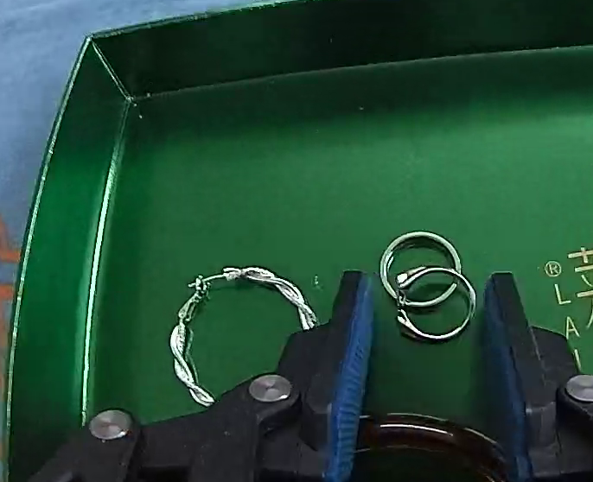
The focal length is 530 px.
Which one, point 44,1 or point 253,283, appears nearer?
point 253,283

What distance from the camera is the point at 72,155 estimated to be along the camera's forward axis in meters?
0.151

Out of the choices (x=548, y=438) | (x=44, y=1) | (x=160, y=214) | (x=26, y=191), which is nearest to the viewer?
(x=548, y=438)

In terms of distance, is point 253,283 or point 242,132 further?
point 242,132

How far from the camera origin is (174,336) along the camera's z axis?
0.144 m

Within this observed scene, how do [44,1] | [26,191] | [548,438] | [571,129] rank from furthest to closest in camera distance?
[44,1] → [26,191] → [571,129] → [548,438]

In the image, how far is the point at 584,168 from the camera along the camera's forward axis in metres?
0.138

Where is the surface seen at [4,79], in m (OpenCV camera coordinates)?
(-0.143, -0.066, 0.218)

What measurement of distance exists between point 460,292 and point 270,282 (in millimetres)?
50

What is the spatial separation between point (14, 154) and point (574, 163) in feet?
0.677

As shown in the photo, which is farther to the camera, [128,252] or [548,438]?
[128,252]

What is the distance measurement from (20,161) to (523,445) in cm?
19.7

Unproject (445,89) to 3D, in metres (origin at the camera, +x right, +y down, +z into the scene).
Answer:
(0.046, -0.047, 0.157)

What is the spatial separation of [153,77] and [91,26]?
0.244 ft

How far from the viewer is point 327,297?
0.465 feet

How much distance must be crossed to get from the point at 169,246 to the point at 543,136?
11.8 cm

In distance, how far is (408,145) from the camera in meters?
0.154

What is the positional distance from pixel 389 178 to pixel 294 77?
0.049 meters

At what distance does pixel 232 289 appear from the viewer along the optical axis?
148mm

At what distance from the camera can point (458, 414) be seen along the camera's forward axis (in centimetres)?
12.2

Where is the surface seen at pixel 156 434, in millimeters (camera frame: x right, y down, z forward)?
(-24, 32, 83)

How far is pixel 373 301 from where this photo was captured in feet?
0.451

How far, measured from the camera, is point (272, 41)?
160 mm
